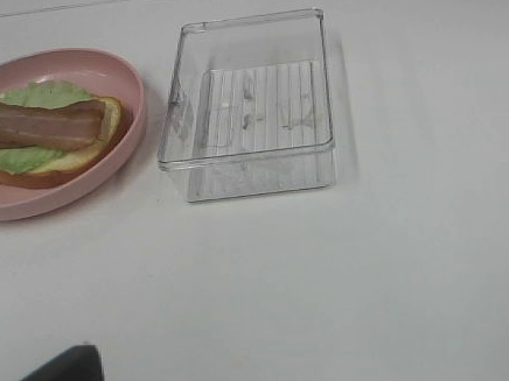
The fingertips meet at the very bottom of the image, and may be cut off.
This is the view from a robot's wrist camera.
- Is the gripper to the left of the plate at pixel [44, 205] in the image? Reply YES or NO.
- NO
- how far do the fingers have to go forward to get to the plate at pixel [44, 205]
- 13.1 in
